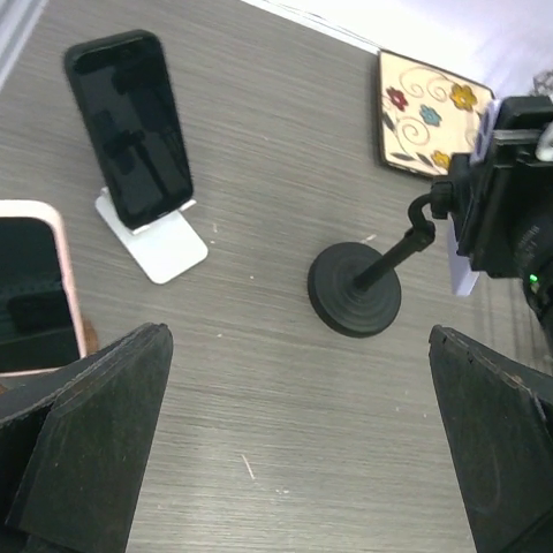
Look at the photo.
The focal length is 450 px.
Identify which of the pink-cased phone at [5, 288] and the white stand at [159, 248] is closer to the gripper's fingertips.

the pink-cased phone

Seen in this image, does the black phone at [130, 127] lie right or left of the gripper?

left

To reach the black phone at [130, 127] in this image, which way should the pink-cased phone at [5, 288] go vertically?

up

